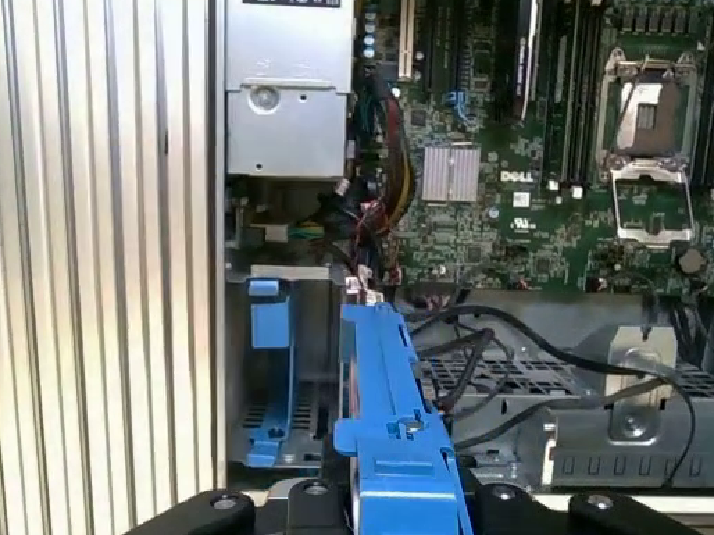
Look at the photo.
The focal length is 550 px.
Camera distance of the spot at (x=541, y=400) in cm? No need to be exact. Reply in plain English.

In this image, the depth of the spot at (x=541, y=400) is roughly 38 cm.

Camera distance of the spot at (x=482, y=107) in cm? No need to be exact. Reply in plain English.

In this image, the depth of the spot at (x=482, y=107) is roughly 44 cm.

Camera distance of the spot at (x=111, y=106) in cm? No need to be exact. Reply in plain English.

In this image, the depth of the spot at (x=111, y=106) is roughly 45 cm.

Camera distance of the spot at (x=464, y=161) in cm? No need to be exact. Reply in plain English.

In this image, the depth of the spot at (x=464, y=161) is roughly 43 cm.

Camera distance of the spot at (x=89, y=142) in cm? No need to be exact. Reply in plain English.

In this image, the depth of the spot at (x=89, y=142) is roughly 45 cm.

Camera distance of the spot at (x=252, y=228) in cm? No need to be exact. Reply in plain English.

In this image, the depth of the spot at (x=252, y=228) is roughly 33 cm.

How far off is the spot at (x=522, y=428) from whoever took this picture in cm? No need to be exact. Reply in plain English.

From the lens, the spot at (x=522, y=428) is about 37 cm away.

